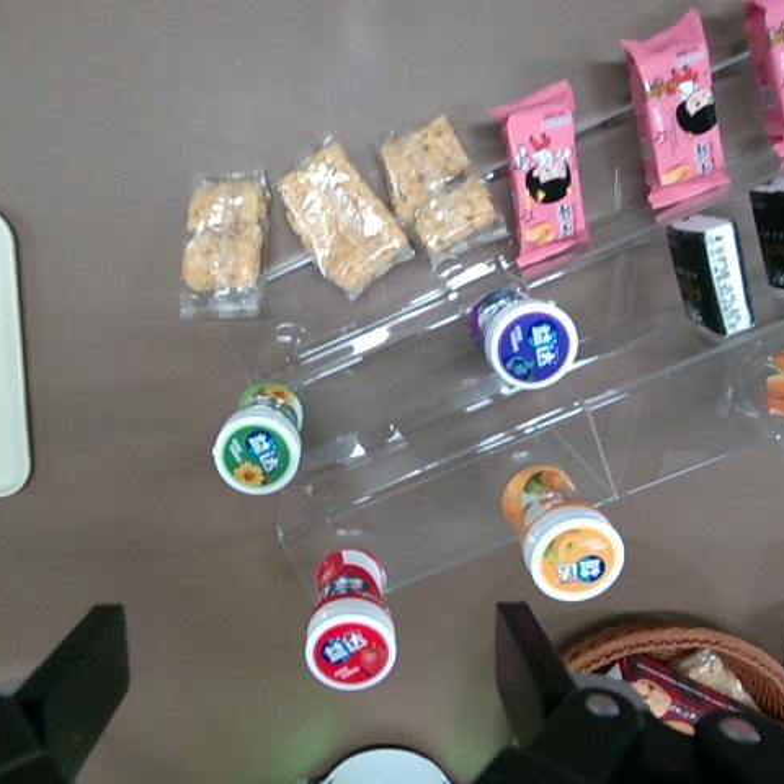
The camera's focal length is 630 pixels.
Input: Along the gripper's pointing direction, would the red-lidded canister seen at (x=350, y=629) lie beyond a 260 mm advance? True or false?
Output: False.
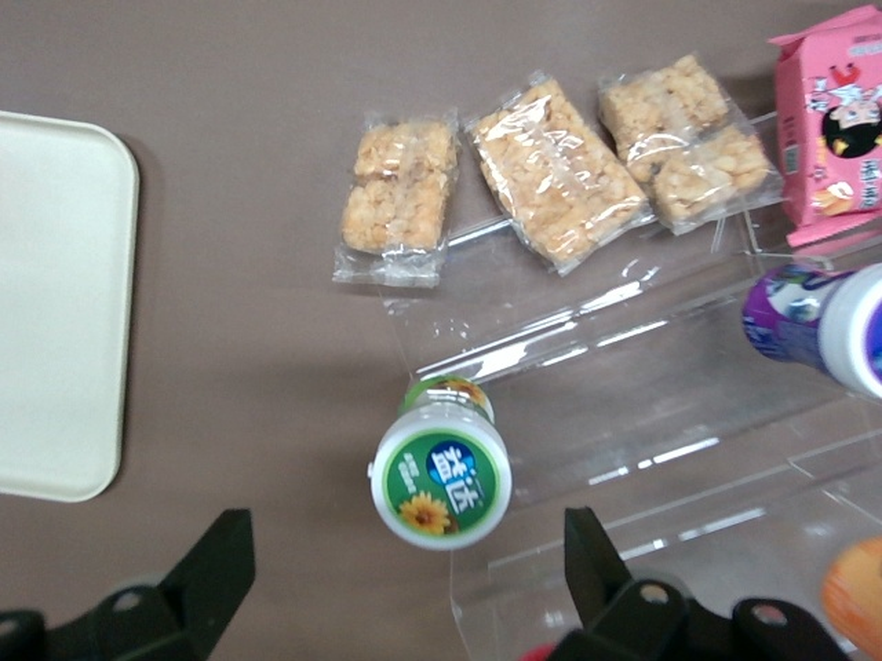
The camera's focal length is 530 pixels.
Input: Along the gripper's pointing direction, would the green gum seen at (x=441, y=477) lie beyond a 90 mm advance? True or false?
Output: False.
